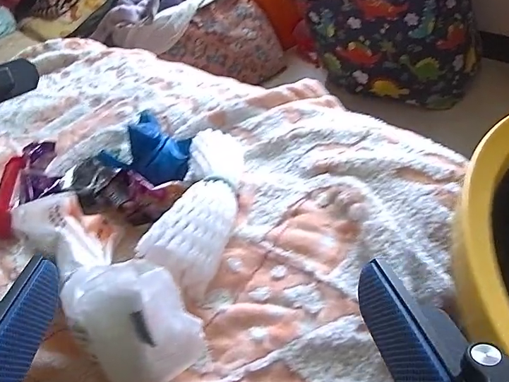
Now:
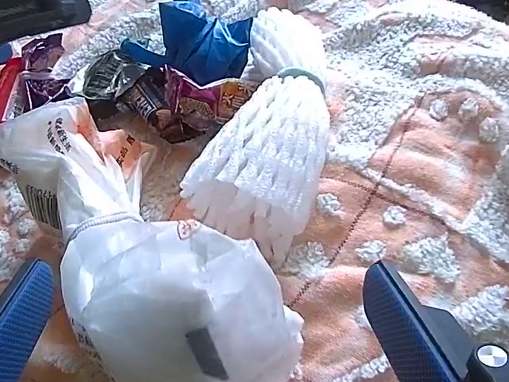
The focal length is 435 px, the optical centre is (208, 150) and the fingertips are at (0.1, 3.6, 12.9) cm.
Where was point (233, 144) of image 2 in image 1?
[167, 224]
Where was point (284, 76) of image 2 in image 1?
[207, 180]
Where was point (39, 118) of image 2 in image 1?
[44, 204]
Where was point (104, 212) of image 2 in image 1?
[88, 265]
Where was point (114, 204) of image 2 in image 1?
[94, 261]
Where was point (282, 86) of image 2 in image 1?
[204, 187]
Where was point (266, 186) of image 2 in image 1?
[186, 250]
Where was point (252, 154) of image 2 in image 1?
[179, 230]
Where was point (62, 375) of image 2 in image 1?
[56, 370]
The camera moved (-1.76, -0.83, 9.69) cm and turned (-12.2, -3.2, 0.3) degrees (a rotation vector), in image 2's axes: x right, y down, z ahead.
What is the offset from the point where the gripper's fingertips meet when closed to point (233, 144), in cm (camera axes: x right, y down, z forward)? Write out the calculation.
In image 1: (167, 224)
Lens distortion: small
Without the rotation = (167, 224) rotated by (12.2, 3.2, -0.3) degrees = (192, 131)
Parallax in x = 192 - 233 = -41 px
Pixels from centre = 192 - 208 = -16 px
Depth = (focal length * move right - pixels from centre * move ahead) / parallax = (435 * (-1.76) - (-16) * 9.69) / (-41) = (-765.6 - (-155.04)) / (-41) = -610.56 / (-41) = 14.9 cm
Right of the camera = (x - centre x) * depth / focal length = (233 - 208) * 14.9 / 435 = 0.9 cm
Down from the camera = (y - centre y) * depth / focal length = (144 - 150) * 14.9 / 435 = -0.2 cm
Offset = (right, down, depth) - fingertips = (0.9, -0.2, 14.9) - (0.1, 3.6, 12.9) = (0.8, -3.8, 2.0) cm
If I closed now, would that point be between the fingertips? no
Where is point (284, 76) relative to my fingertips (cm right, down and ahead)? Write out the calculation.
In image 1: (207, 180)
Lens distortion: small
Without the rotation = (207, 180) rotated by (12.2, 3.2, -0.3) degrees = (231, 87)
Parallax in x = 231 - 284 = -53 px
Pixels from centre = 231 - 208 = 23 px
Depth = (focal length * move right - pixels from centre * move ahead) / parallax = (435 * (-1.76) - 23 * 9.69) / (-53) = (-765.6 - 222.87) / (-53) = -988.47 / (-53) = 18.7 cm
Right of the camera = (x - centre x) * depth / focal length = (284 - 208) * 18.7 / 435 = 3.3 cm
Down from the camera = (y - centre y) * depth / focal length = (76 - 150) * 18.7 / 435 = -3.2 cm
Offset = (right, down, depth) - fingertips = (3.3, -3.2, 18.7) - (0.1, 3.6, 12.9) = (3.2, -6.8, 5.8) cm
If I closed now, would that point be between the fingertips? no
